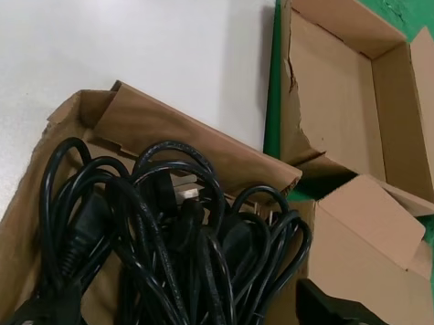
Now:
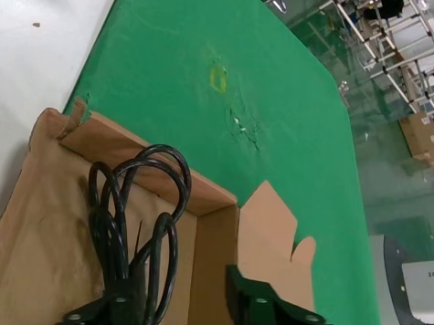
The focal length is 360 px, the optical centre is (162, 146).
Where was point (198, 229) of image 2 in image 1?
[374, 68]
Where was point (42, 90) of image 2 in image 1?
out of view
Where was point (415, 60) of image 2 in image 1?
out of view
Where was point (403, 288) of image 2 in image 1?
out of view
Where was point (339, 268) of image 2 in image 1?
out of view
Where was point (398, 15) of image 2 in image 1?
out of view
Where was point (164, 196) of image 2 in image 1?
[348, 43]
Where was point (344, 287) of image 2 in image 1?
out of view
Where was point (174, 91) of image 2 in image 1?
out of view
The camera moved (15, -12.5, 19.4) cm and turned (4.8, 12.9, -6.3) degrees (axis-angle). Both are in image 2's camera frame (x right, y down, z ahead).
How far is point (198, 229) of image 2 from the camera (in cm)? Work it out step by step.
In image 1: (374, 68)
Lens distortion: small
Corrected for the turn = (374, 68) rotated by (-4.8, -12.9, 6.3) degrees = (279, 122)
Parallax in y = 122 - 229 = -107 px
Pixels from centre = 122 - 146 = -24 px
Depth = (focal length · move down - pixels from centre · move ahead) / parallax = (360 · (-12.5) - (-24) · 19.4) / (-107) = (-4500 - (-465.6)) / (-107) = -4034.4 / (-107) = 37.7 cm
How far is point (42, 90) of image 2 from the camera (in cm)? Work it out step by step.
In image 1: out of view, so can't triangulate
Depth ≈ 31.6 cm
